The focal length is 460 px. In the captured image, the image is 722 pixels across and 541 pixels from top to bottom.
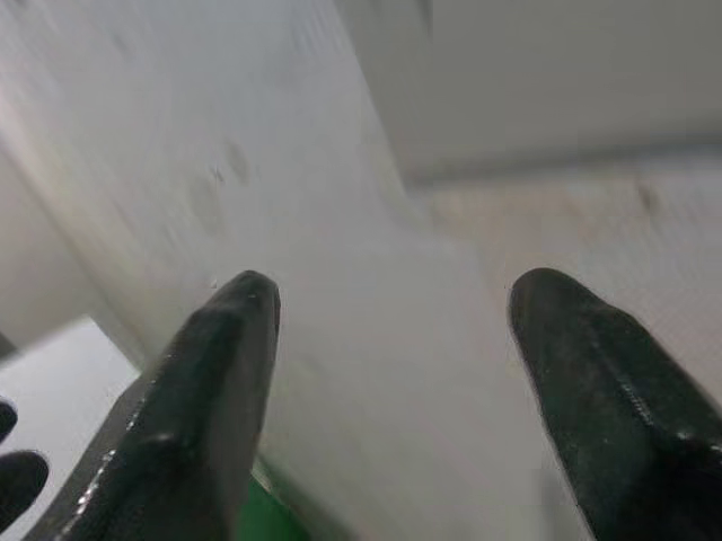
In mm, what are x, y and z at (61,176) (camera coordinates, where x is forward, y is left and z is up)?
(894, 581, 172)

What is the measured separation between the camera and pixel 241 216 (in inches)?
14.73

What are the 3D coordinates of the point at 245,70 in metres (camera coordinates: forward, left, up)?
(0.255, 0.064, 0.108)

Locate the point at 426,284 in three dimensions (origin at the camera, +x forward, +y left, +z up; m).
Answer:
(0.235, -0.034, -0.010)

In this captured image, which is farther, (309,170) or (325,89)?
(309,170)

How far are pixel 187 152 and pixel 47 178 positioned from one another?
2.713ft

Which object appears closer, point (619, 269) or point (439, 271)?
point (619, 269)

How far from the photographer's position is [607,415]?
0.066 m

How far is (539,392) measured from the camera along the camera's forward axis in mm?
91

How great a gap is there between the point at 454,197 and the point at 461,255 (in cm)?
2.9

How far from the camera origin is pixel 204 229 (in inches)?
18.31

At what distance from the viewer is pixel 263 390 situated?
0.086 meters

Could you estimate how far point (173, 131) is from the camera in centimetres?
39.0

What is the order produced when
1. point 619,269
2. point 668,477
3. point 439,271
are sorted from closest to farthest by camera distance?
1. point 668,477
2. point 619,269
3. point 439,271

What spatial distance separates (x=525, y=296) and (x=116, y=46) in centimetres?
41.4

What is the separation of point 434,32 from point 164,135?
0.331m

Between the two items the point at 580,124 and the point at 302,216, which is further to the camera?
the point at 302,216

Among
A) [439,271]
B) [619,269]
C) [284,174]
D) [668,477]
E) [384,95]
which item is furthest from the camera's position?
[284,174]

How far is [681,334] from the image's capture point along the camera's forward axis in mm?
153

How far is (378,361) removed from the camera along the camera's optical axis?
0.323m

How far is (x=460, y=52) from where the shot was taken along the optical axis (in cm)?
14.9

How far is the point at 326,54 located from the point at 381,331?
16.9 centimetres

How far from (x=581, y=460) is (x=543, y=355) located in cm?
2.0
